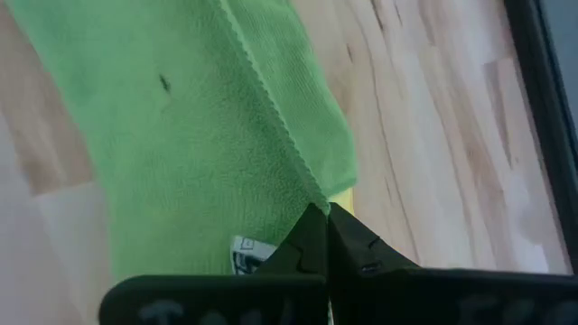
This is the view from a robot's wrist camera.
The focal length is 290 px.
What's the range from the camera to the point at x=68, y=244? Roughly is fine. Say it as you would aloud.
Sixteen centimetres.
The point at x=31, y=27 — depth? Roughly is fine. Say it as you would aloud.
Sixteen centimetres.
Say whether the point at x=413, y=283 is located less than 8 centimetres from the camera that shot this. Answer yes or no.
Yes.
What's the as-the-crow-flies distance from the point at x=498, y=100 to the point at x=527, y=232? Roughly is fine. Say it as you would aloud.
Thirteen centimetres.
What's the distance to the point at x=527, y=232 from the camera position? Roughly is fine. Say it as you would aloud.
Twenty-eight centimetres.
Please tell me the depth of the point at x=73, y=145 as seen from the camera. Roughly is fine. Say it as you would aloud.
Sixteen centimetres.
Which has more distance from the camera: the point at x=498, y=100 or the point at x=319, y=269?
The point at x=498, y=100.
